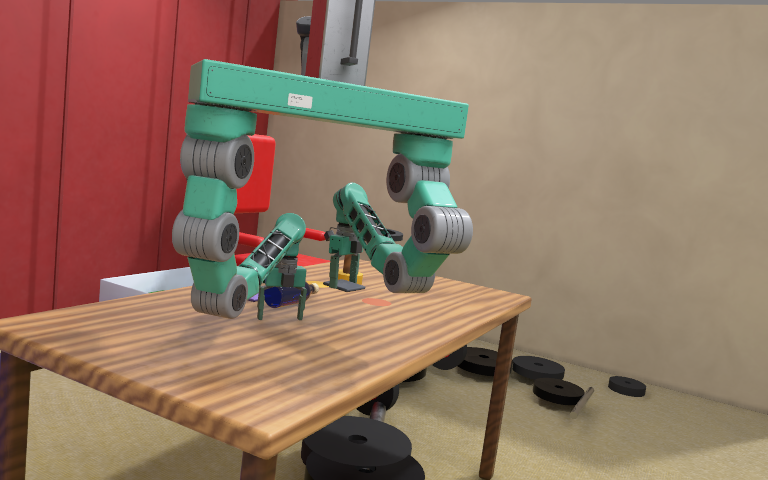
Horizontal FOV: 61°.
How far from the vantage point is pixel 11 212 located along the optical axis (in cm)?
367.7

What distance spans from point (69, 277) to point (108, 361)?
3.07 metres

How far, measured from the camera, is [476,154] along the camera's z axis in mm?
4677

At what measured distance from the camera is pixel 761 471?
309.8cm

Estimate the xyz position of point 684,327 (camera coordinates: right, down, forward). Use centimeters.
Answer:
(190.5, 55.5, 410.5)

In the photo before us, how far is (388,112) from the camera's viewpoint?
139.4 centimetres

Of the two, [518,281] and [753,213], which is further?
[518,281]

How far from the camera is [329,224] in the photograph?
17.398 feet

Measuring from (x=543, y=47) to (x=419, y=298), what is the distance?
108.52 inches

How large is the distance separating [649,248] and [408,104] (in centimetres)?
324.1

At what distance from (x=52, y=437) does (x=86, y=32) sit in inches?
97.15

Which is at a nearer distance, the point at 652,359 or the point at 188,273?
the point at 652,359

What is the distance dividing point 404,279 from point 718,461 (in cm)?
248.2

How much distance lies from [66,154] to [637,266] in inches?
143.59

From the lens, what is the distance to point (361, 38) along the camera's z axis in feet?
4.53

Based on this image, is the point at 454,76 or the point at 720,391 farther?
the point at 454,76

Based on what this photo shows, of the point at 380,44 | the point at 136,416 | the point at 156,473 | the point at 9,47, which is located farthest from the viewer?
the point at 380,44

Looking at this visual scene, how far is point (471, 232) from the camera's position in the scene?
1437 millimetres

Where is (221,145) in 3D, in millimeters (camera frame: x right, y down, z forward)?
(-325, -189, 1297)

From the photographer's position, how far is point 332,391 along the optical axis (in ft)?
4.41

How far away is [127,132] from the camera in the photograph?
4.28 m

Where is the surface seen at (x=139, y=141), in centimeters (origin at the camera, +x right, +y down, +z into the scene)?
(-165.2, -66.6, 437.6)

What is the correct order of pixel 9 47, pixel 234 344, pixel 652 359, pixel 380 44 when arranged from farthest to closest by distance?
pixel 380 44
pixel 652 359
pixel 9 47
pixel 234 344
